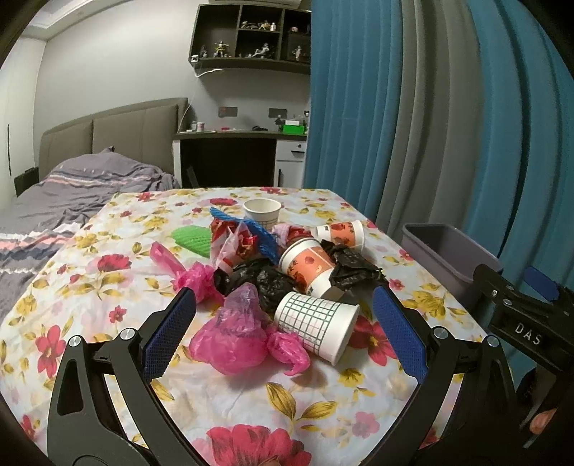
Give an estimate of the distance between the crumpled pink bag at pixel (240, 337) and the desk at pixel (237, 158). Report lengths in inches. Answer: 62.7
Which is further off, the tipped white grid-pattern cup at pixel (316, 324) or the desk at pixel (237, 158)? Answer: desk
the depth at the surface at (254, 146) (inches)? Answer: 60.0
Find the distance between the red wrapper at pixel (233, 240) and the tipped white grid-pattern cup at pixel (316, 324). Report lengths in inches. Answer: 6.3
Which of the crumpled pink bag at pixel (240, 337) or the surface at (250, 201) is the shorter distance from the camera? Answer: crumpled pink bag at pixel (240, 337)
What's the z-distance of the red wrapper at pixel (233, 240) from the camera (inches)? Answer: 11.5
In terms of distance from the camera, by what margin does the surface at (213, 144) exceed the surface at (453, 191) (inches)? Answer: 42.3
Okay, the upright white cup at pixel (262, 213) versus the surface at (207, 83): which one's closer to the camera? Answer: upright white cup at pixel (262, 213)
